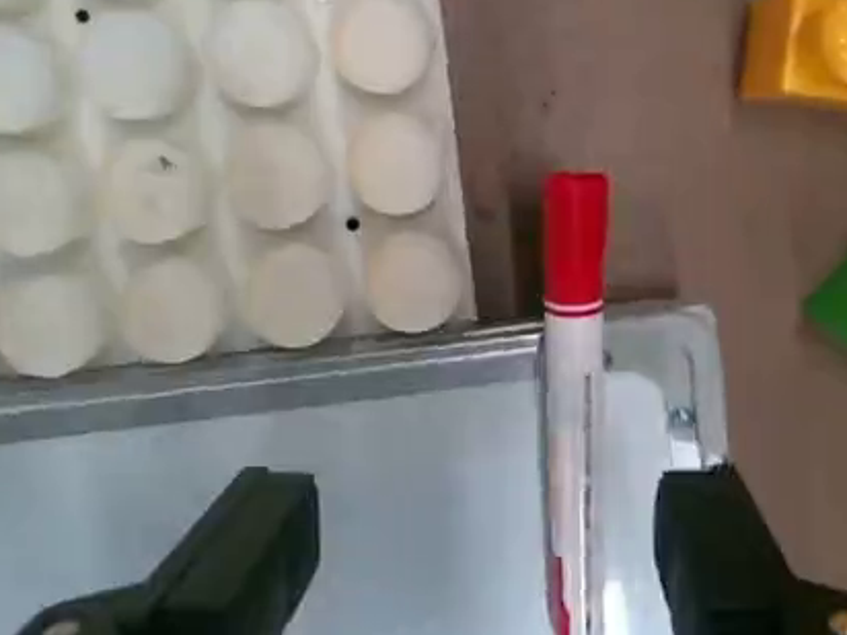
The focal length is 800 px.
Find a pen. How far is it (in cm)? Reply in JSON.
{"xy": [574, 196], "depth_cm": 19.5}
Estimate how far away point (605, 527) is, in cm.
23.7
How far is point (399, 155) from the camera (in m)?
0.205
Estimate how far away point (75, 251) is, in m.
0.205
